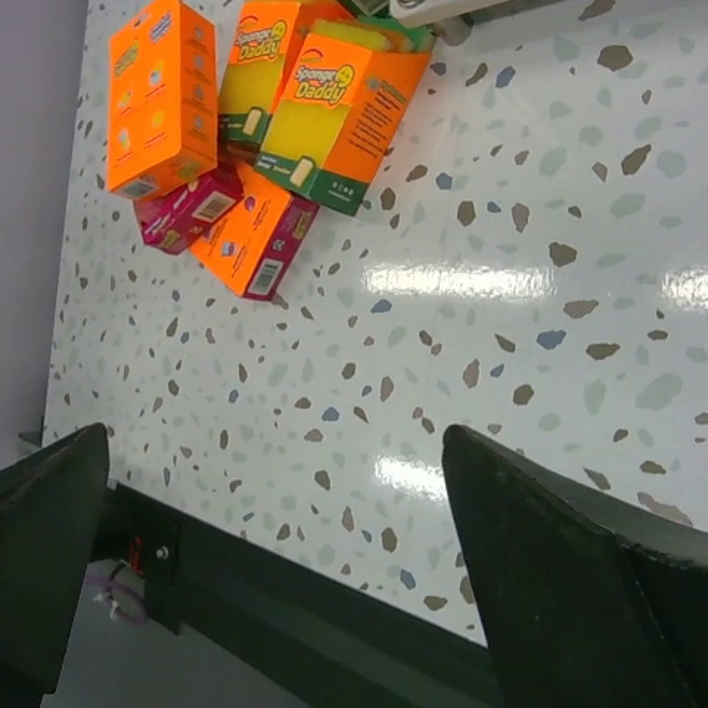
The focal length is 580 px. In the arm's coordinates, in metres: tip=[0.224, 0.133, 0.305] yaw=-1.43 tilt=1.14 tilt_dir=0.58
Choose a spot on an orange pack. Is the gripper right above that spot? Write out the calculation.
Orange pack: at (161, 55)
Going straight down, the gripper lands at: (593, 423)
Gap right in the image: about -0.277 m
Gap up in the image: about 0.303 m
Image right, in the arm's axes = (cos(yaw), sin(yaw)) = (cos(-1.43), sin(-1.43)) = (0.140, -0.990)
Image up, in the arm's axes = (-sin(yaw), cos(yaw)) = (0.990, 0.140)
Move = gap right * image right + gap up * image up = -0.277 * (0.140, -0.990) + 0.303 * (0.990, 0.140) = (0.261, 0.317) m
Goal = tip + move = (0.224, 0.133) + (0.261, 0.317) = (0.485, 0.450) m
Length of the move = sqrt(0.261^2 + 0.317^2) = 0.411 m
Lined up (within 0.02 m)? 0.411 >= 0.02, so no
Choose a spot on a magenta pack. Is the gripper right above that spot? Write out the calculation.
Magenta pack: at (177, 217)
Going straight down, the gripper lands at: (593, 423)
Gap right in the image: about -0.312 m
Gap up in the image: about 0.184 m
Image right, in the arm's axes = (cos(yaw), sin(yaw)) = (cos(-1.43), sin(-1.43)) = (0.140, -0.990)
Image up, in the arm's axes = (-sin(yaw), cos(yaw)) = (0.990, 0.140)
Move = gap right * image right + gap up * image up = -0.312 * (0.140, -0.990) + 0.184 * (0.990, 0.140) = (0.138, 0.335) m
Goal = tip + move = (0.224, 0.133) + (0.138, 0.335) = (0.362, 0.468) m
Length of the move = sqrt(0.138^2 + 0.335^2) = 0.362 m
Lined up (within 0.02 m)? 0.362 >= 0.02, so no
